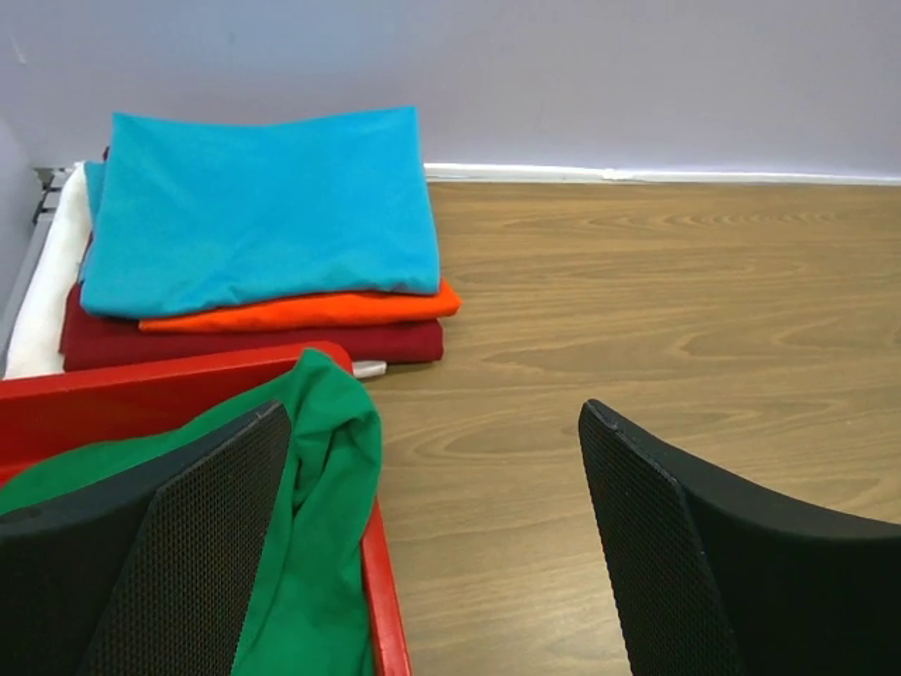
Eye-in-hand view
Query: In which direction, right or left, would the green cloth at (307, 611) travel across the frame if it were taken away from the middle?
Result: Left
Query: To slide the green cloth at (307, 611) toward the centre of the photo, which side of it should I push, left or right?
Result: Left
